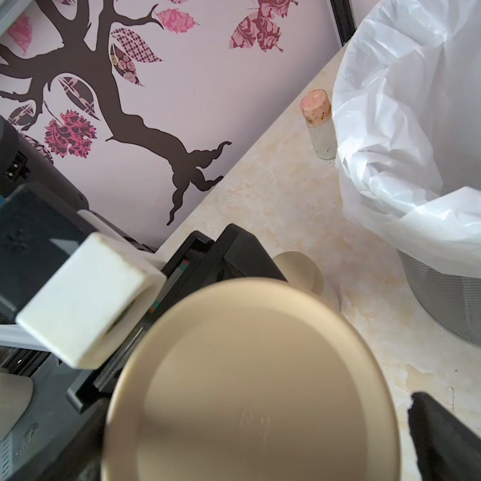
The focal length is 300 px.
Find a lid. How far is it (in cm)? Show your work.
Pixel: (252, 427)
Opposite edges: (112, 399), (391, 399)
Span in the image = 391 - 112 = 279 px
Real span ≈ 7.9 cm
Depth = focal length * real span / span in the image = 300 * 7.9 / 279 = 8.5 cm
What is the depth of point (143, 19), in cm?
54.0
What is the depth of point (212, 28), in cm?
60.6
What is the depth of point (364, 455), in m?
0.080
